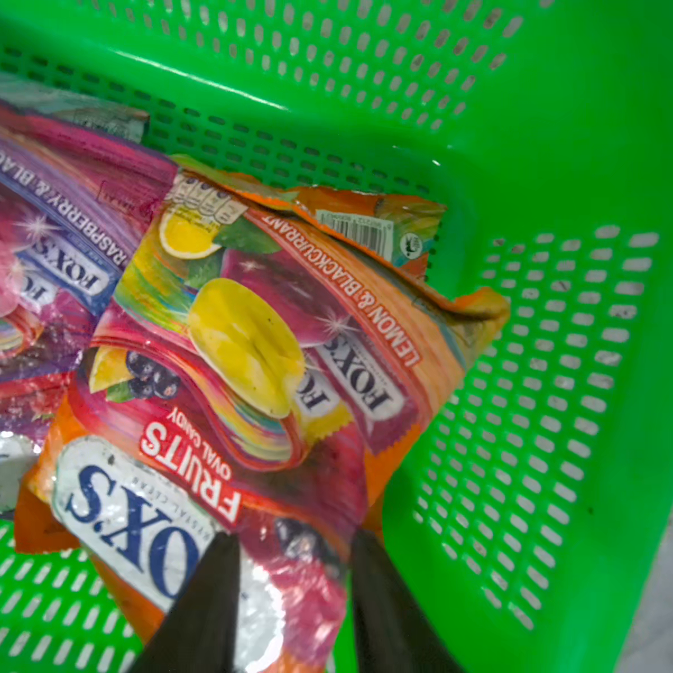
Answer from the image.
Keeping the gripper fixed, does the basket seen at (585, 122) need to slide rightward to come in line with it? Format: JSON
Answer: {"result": false}
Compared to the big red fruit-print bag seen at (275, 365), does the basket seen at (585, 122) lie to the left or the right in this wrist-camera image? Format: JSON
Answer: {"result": "right"}
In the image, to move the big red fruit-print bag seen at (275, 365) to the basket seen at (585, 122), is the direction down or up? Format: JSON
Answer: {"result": "up"}
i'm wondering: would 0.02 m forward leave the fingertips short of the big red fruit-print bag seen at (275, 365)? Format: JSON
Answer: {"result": true}
